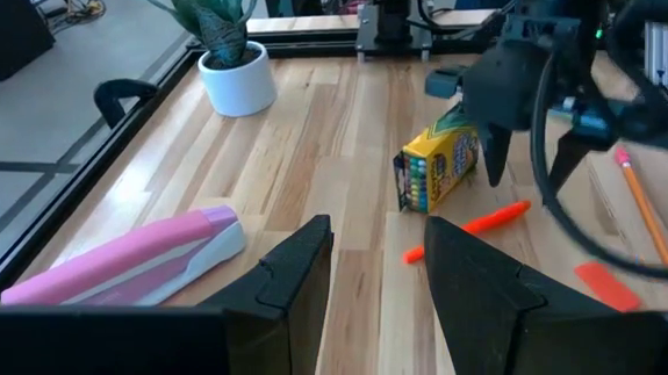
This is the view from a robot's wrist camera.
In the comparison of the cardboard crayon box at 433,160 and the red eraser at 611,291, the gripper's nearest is the cardboard crayon box.
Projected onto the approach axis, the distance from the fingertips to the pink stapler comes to 16.7 cm.
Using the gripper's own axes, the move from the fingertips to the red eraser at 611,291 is 21.4 cm to the right, 15.3 cm down and 16.9 cm forward.
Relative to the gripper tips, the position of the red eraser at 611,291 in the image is lower.
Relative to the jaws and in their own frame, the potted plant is 17.9 cm to the left, 7.8 cm up and 38.7 cm forward.
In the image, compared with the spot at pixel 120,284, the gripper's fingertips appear higher.
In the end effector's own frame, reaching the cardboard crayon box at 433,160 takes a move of 7.0 cm to the right, 6.1 cm down and 25.0 cm forward.
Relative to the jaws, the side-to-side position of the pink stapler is 18.8 cm to the left.
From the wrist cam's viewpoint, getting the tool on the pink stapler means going down.
